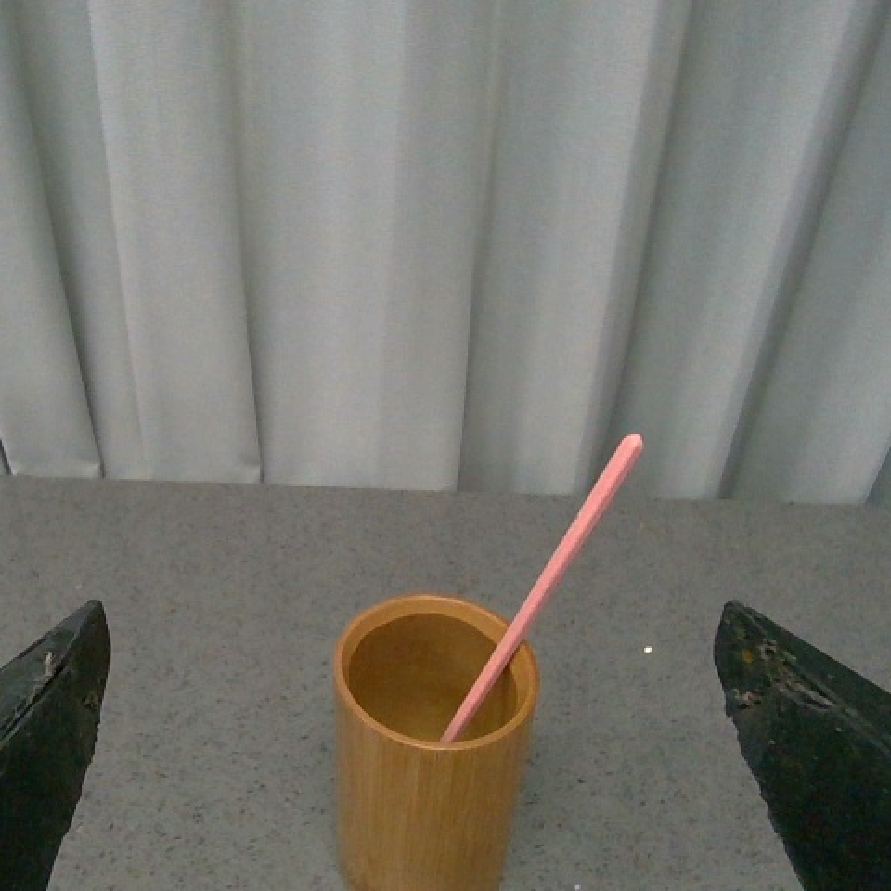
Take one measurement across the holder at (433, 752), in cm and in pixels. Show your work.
Actual size ≈ 7.5 cm
Edges: (338, 743), (529, 743)
Apparent size = 529 - 338 = 191 px
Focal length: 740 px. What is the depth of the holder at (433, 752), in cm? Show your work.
Distance = focal length * actual size / apparent size = 740 * 7.5 / 191 = 29.1 cm
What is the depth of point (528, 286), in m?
0.570
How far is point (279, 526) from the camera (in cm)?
58.3
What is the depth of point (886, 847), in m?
0.073
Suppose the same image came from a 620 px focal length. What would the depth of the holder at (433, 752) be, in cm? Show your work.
Distance = focal length * actual size / apparent size = 620 * 7.5 / 191 = 24.3 cm
